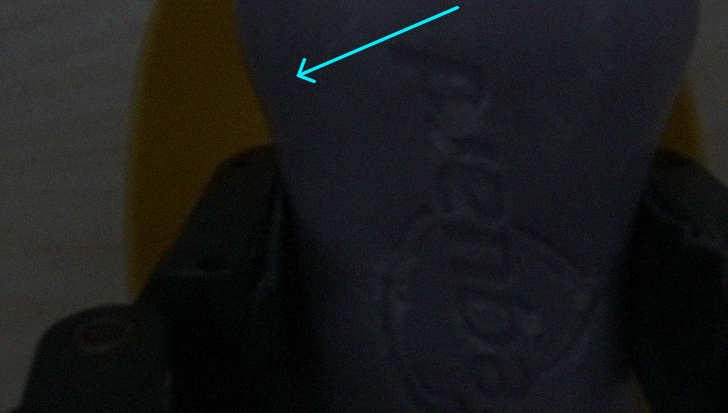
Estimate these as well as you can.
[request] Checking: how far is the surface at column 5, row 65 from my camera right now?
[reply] 16 cm
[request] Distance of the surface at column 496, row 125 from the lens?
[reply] 6 cm
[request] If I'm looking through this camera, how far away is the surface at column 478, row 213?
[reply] 7 cm
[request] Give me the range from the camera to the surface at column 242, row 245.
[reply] 7 cm
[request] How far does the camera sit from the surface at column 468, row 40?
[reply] 6 cm
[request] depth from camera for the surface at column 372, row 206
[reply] 7 cm
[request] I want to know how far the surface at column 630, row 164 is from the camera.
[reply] 7 cm
